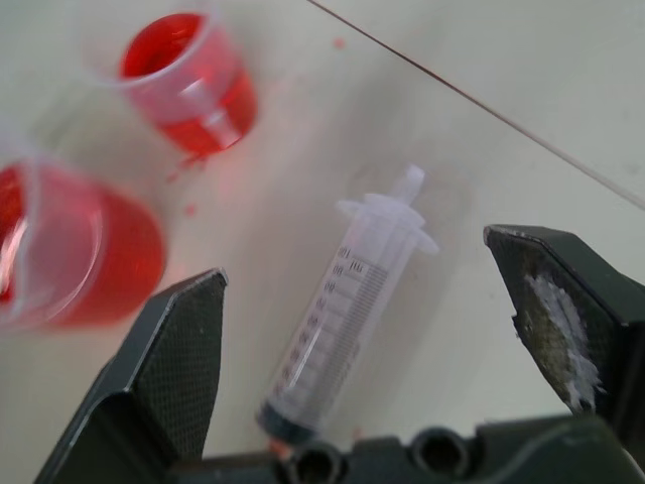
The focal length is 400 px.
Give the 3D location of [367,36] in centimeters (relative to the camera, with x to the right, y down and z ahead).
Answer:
(3.4, -13.8, 26.6)

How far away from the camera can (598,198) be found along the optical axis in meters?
0.239

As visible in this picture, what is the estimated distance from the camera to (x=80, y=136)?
0.820 ft

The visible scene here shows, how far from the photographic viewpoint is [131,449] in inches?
2.41

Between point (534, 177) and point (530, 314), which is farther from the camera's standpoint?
point (534, 177)

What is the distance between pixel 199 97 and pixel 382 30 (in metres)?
0.141

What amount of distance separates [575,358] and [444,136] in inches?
7.98

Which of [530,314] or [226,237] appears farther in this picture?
[226,237]

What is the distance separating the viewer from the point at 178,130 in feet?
0.732

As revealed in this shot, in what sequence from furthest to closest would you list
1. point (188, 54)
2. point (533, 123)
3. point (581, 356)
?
point (533, 123), point (188, 54), point (581, 356)

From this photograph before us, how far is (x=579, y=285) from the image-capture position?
6.5 cm

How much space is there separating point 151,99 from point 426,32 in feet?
0.611

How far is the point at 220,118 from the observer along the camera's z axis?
0.735 ft

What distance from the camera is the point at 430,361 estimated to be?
0.209 metres

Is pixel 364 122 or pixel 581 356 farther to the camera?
pixel 364 122

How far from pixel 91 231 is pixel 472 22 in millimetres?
270

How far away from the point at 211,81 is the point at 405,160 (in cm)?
12.0

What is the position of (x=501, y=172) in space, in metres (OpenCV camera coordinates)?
(0.113, -0.042, 0.242)

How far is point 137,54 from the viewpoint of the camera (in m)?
0.209

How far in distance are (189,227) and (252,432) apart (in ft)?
0.389

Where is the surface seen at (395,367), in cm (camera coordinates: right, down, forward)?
(4.1, 6.6, 20.7)

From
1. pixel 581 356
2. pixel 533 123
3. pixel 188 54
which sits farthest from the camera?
pixel 533 123

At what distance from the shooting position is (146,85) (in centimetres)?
18.5
